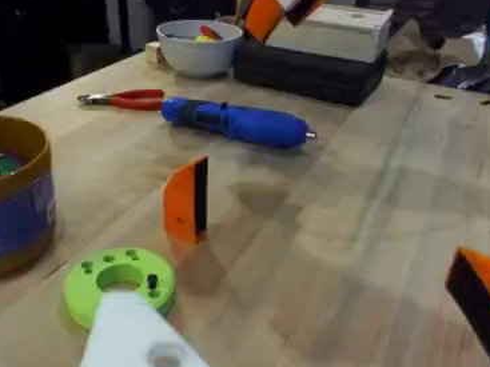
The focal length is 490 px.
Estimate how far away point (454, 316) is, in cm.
40.6
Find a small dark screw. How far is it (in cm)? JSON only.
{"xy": [150, 279], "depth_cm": 38.8}
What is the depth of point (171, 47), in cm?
82.2
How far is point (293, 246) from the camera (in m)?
0.476
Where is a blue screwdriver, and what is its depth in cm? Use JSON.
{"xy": [238, 120], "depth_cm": 64.0}
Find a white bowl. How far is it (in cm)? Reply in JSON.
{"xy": [199, 47], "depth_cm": 80.4}
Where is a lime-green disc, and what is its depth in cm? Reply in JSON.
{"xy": [120, 282], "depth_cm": 41.7}
